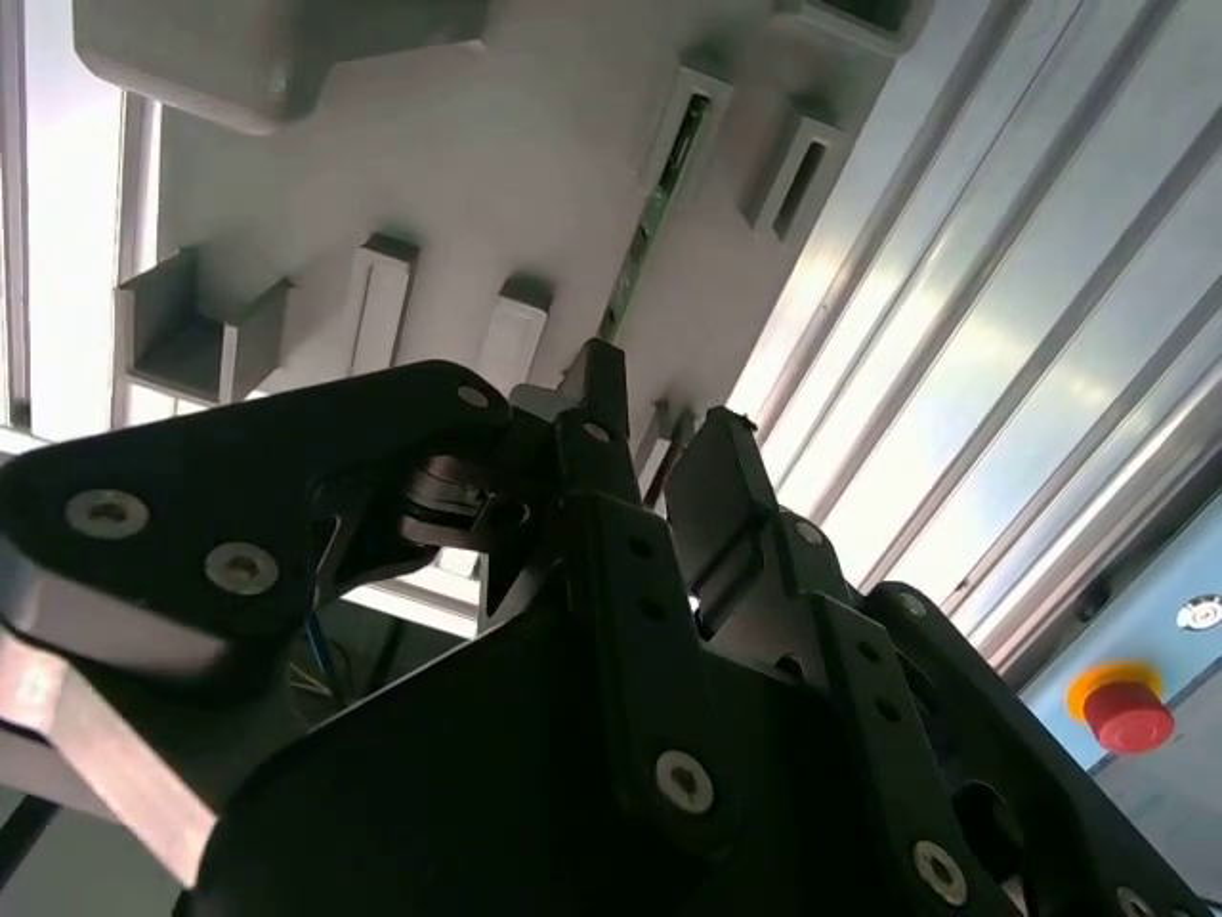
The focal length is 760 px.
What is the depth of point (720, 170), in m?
0.236
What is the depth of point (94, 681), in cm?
6.4
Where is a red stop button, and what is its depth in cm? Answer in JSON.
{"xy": [1131, 721], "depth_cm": 29.1}
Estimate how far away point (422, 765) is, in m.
0.064
